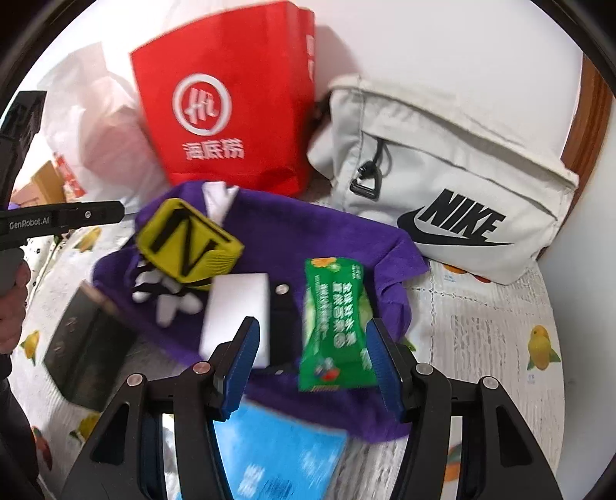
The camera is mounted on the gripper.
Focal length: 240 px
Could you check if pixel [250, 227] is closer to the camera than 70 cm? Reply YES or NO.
YES
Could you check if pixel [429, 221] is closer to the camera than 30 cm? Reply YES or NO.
YES
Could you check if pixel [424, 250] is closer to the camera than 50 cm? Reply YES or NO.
YES
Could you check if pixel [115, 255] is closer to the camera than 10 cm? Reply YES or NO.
NO
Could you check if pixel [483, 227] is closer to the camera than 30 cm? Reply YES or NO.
YES
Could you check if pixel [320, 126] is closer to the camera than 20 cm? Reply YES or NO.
NO
